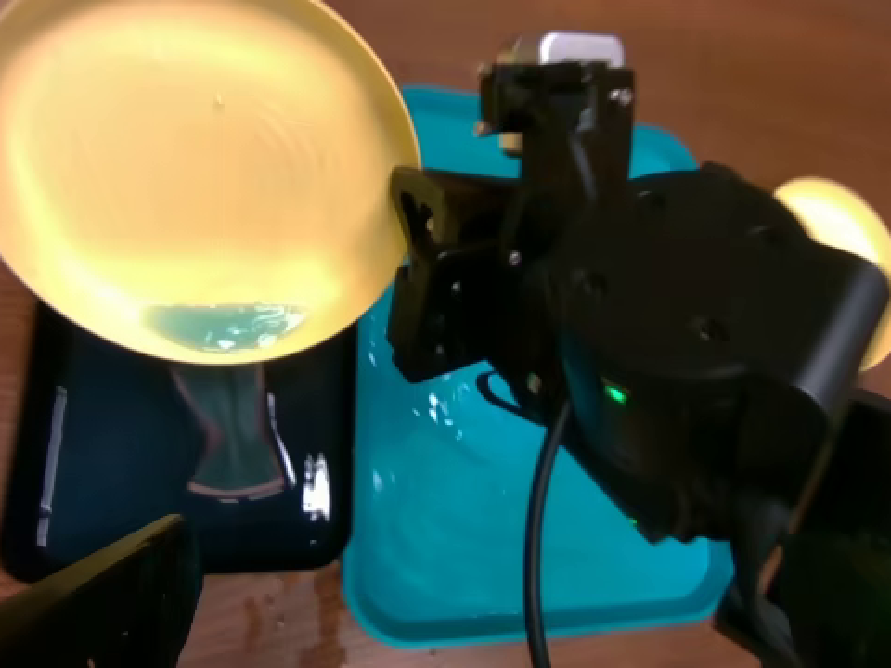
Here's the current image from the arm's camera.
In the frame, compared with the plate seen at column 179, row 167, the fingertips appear lower.
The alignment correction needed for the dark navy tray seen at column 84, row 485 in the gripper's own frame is 25 centimetres to the left and 17 centimetres down.
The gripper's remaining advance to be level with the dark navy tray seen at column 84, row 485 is 21 centimetres.
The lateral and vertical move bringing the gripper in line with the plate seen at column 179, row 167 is 14 centimetres to the left and 2 centimetres up.
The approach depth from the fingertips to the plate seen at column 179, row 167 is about 20 centimetres.
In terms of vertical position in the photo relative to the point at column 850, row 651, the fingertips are further up.
